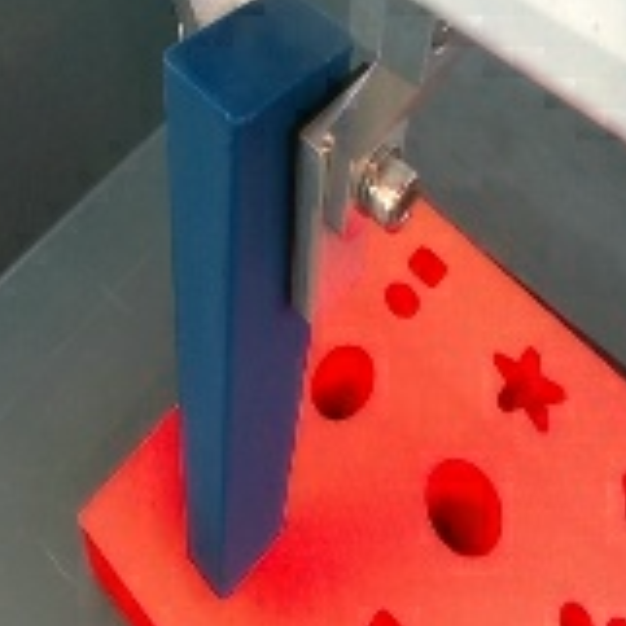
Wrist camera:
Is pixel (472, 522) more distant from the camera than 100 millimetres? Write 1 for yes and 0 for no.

1

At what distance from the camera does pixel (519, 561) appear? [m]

0.268 metres.

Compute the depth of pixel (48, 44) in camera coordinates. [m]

0.331 metres.

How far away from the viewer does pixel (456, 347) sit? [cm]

31.6 centimetres.

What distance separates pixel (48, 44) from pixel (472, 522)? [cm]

29.4 centimetres.

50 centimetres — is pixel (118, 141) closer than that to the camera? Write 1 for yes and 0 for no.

1

